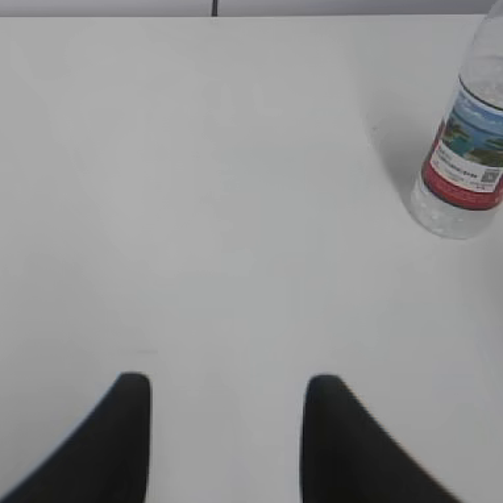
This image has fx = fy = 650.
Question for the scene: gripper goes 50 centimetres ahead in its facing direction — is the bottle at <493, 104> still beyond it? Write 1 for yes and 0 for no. 0
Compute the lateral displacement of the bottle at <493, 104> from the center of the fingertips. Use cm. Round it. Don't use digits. seventeen centimetres to the right
